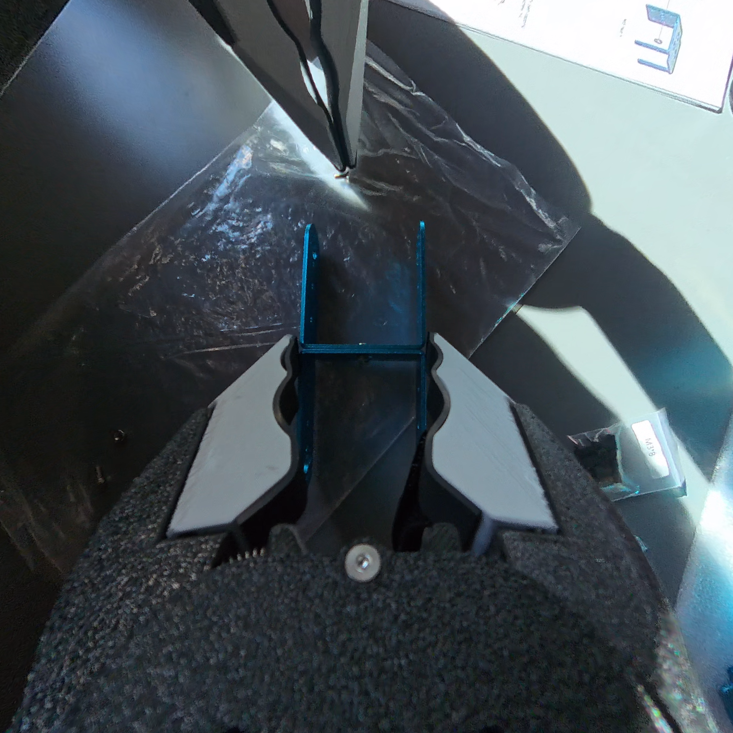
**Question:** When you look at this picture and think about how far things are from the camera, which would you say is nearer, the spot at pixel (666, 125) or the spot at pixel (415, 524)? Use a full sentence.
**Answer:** When the spot at pixel (666, 125) and the spot at pixel (415, 524) are compared by distance to the camera, the closer is the spot at pixel (415, 524).

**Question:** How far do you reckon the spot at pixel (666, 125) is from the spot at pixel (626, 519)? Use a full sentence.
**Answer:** The spot at pixel (626, 519) lies at a distance from the spot at pixel (666, 125) of about 0.234 metres.

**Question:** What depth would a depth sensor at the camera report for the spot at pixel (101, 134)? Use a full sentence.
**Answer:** The camera is separated from the spot at pixel (101, 134) by 0.167 metres.

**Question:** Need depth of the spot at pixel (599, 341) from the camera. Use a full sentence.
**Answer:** The estimated depth of the spot at pixel (599, 341) from the camera is 0.174 metres.

